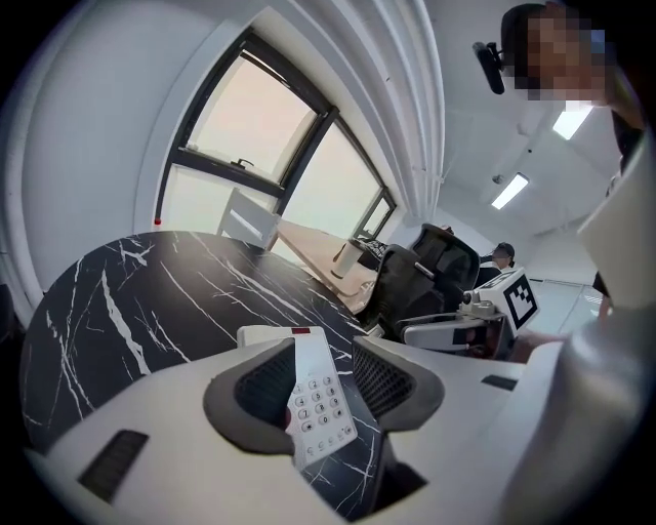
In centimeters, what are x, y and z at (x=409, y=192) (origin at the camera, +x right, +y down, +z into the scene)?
(152.1, -125.8, 244.9)

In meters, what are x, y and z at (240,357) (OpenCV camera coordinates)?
(-0.048, 0.054, 0.074)

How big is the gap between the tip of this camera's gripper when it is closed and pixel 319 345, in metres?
0.182

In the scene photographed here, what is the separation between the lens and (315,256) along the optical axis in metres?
0.767

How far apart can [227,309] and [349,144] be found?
1.869 meters

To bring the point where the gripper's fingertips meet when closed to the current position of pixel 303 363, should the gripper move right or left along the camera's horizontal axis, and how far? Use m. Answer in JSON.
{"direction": "left", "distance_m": 0.041}

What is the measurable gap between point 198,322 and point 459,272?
761 millimetres

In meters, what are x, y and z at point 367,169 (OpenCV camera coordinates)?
(0.588, -1.278, 1.916)

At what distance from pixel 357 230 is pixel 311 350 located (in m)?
2.598

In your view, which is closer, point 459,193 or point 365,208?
point 365,208

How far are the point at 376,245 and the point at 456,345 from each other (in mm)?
1101

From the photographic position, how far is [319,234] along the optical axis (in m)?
1.315

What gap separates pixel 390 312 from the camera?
0.723 metres

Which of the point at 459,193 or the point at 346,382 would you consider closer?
the point at 346,382

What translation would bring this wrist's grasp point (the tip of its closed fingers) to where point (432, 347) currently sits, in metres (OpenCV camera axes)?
(0.110, 0.040, 0.028)

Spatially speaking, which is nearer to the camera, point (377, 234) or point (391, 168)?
point (391, 168)

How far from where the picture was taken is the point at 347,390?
267 mm

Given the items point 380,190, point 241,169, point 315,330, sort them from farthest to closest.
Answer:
point 380,190 → point 241,169 → point 315,330

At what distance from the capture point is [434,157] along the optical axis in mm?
1186

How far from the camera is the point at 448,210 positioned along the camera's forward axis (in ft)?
10.277

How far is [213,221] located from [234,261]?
885 mm

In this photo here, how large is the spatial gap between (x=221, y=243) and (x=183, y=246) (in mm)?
135

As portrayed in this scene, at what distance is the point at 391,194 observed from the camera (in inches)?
103.43

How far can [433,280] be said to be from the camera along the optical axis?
1.745 ft

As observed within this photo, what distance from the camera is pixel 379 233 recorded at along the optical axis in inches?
131.73

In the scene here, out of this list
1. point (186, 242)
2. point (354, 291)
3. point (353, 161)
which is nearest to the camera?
point (186, 242)

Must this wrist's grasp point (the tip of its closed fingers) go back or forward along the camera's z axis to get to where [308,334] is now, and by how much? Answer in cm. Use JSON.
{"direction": "forward", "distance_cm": 15.3}
